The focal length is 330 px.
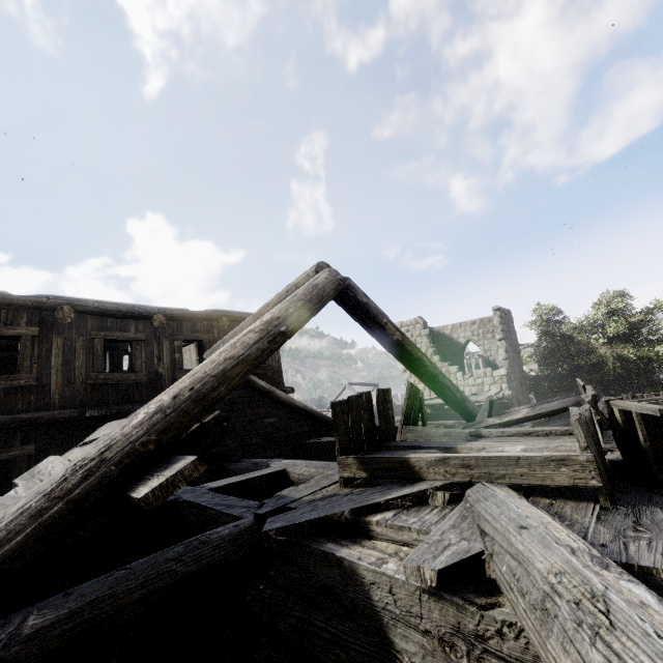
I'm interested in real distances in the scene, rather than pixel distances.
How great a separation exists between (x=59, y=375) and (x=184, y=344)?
19.0 ft

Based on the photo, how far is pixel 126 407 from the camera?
29.3 feet

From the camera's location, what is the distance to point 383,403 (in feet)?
13.7

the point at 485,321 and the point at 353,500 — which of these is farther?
the point at 485,321

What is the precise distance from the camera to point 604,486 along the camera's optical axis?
2199mm

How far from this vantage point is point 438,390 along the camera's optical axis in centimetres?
662

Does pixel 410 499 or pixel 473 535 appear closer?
pixel 473 535

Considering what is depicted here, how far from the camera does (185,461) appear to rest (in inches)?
99.1

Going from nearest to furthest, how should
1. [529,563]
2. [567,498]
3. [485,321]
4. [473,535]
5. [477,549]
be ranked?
[529,563] < [477,549] < [473,535] < [567,498] < [485,321]

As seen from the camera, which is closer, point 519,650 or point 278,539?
point 519,650

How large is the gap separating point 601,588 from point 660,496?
1.76 meters

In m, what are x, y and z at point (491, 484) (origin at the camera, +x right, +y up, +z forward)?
(1.20, -1.14, 2.48)

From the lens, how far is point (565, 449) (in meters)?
2.56

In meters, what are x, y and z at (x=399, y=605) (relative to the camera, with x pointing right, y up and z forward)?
(0.41, -1.64, 1.99)

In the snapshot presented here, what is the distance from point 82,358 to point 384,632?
9497 millimetres

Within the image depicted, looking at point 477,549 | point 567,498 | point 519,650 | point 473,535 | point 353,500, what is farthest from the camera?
point 353,500

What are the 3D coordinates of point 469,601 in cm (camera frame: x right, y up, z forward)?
(72, -140, 171)

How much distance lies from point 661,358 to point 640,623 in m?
26.7

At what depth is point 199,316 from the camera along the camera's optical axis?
438 inches

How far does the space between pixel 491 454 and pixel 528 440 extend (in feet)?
2.27

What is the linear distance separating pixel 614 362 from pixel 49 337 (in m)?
26.9

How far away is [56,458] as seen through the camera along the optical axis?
4.11 m

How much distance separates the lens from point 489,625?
63.4 inches
